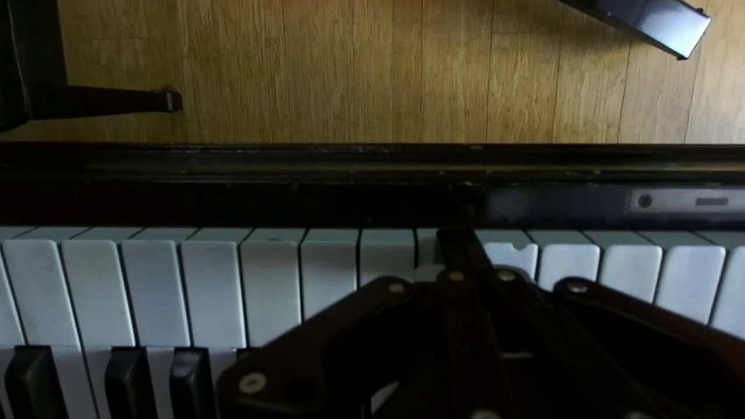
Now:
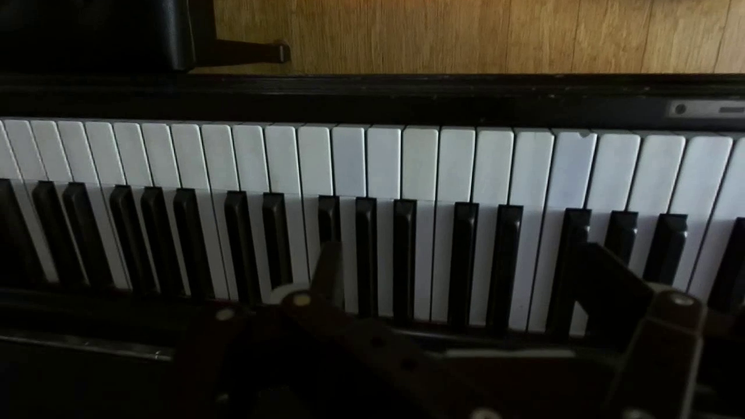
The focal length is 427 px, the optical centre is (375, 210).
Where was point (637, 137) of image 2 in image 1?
[595, 248]
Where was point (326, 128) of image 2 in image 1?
[111, 241]
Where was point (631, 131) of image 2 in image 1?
[585, 236]
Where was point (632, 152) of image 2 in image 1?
[590, 268]
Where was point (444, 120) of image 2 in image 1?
[313, 220]
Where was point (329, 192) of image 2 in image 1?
[129, 341]
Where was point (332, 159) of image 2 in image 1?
[128, 289]
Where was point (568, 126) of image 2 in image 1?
[494, 225]
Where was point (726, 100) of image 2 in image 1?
[702, 188]
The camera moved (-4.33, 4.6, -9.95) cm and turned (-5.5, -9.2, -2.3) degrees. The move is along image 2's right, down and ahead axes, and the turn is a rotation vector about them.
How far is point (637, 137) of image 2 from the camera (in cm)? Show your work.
Match in image 1: (595, 248)
Lens distortion: small
Corrected for the turn = (595, 248) rotated by (5.5, 9.2, 2.3) degrees = (688, 220)
Shift in y = 220 - 137 = 83 px
Pixels from centre = 220 - 210 = 10 px
Depth = (focal length × move down - pixels from centre × move ahead) / shift = (427 × 4.6 - 10 × (-9.95)) / 83 = (1964.2 - (-99.5)) / 83 = 2063.7 / 83 = 24.9 cm
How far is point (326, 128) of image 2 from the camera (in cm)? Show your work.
Match in image 1: (111, 241)
Lens distortion: small
Corrected for the turn = (111, 241) rotated by (5.5, 9.2, 2.3) degrees = (198, 191)
Shift in x = 198 - 326 = -128 px
Pixels from centre = 198 - 375 = -177 px
Depth = (focal length × move right - pixels from centre × move ahead) / shift = (427 × (-4.33) - (-177) × (-9.95)) / (-128) = (-1848.91 - 1761.15) / (-128) = -3610.06 / (-128) = 28.2 cm
